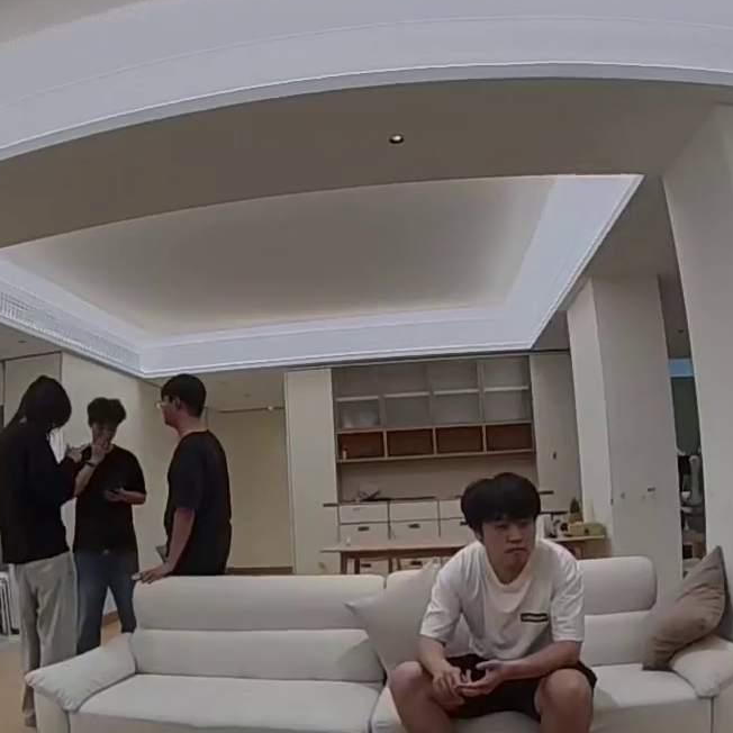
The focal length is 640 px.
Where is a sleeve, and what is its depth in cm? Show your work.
Pixel: (566, 613)
Edges: (567, 552), (567, 641)
Apparent size = 641 - 552 = 89 px
Real size ~ 26.9 cm
Distance from the camera = focal length * real size / apparent size = 640 * 26.9 / 89 = 193.4 cm
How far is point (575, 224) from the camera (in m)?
3.43
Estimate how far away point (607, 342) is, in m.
3.84
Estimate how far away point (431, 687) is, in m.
1.84
